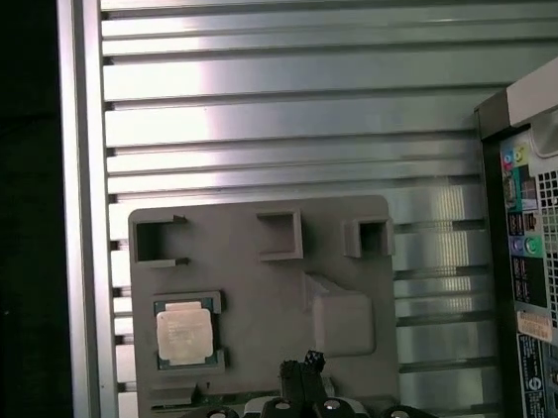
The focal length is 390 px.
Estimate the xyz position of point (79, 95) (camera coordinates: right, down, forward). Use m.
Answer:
(-0.172, -0.098, 0.338)

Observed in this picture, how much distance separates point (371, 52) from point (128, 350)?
1.082 feet

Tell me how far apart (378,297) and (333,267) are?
45 millimetres

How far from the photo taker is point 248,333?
1.056 ft

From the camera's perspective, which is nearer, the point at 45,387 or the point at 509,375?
the point at 509,375

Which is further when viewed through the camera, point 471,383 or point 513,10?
point 513,10

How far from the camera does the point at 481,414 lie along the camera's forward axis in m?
0.33

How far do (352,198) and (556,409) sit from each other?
232mm

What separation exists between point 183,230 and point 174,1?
0.655 feet

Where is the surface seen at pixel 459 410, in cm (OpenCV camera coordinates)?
(15.5, 17.4, 33.0)

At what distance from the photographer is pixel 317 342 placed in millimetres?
189

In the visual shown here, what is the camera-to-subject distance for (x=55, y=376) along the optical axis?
1117 millimetres

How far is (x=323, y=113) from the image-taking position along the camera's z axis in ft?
1.12

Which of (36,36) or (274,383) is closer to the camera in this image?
(274,383)

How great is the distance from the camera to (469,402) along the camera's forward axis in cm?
33.0

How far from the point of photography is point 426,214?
34.0cm

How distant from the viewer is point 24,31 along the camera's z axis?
1.17m

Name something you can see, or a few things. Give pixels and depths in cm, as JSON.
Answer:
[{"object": "cpu", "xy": [187, 336], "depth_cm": 30.5}]
